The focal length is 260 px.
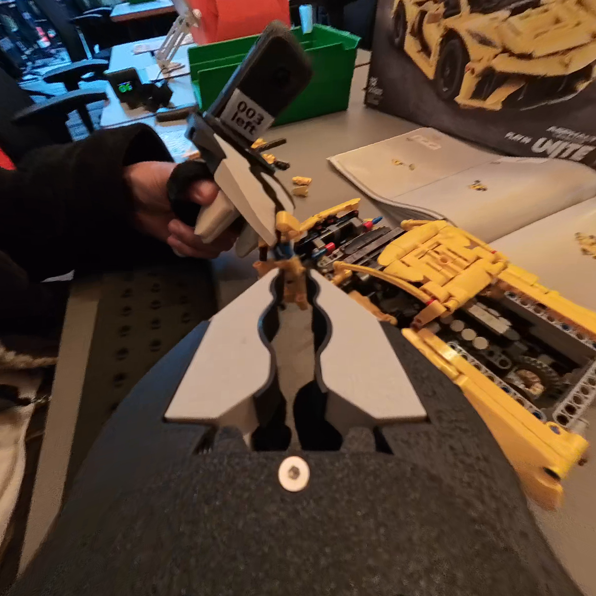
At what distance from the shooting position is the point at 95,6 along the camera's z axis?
253.1 centimetres

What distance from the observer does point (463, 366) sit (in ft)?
0.48

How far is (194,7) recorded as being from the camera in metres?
0.73

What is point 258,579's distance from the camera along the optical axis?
0.04 meters

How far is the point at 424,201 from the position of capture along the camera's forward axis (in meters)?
0.28

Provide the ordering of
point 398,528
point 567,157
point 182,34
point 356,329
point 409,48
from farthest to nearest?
point 182,34 → point 409,48 → point 567,157 → point 356,329 → point 398,528

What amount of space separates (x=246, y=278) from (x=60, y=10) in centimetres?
331.1

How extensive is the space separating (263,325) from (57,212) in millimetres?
263

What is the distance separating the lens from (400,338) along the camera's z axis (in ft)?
0.29

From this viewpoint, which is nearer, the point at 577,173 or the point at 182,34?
the point at 577,173

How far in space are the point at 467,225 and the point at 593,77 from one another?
0.23m

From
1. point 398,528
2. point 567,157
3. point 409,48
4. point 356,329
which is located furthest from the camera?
point 409,48

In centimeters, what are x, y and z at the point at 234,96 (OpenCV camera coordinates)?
(-5.3, -16.8, 21.2)

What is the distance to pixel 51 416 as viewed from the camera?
0.647 ft

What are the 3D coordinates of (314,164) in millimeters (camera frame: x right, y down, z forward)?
(26, -208, 395)

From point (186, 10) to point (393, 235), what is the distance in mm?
969

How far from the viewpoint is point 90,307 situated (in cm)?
26.1

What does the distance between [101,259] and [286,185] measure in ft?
0.81

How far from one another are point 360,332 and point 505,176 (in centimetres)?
32.2

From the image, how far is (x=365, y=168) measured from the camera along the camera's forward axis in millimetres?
369

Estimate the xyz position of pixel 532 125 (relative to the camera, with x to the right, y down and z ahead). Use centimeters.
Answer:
(29.9, -21.9, 32.3)

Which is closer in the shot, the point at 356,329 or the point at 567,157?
the point at 356,329

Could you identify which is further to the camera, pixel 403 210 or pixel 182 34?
pixel 182 34
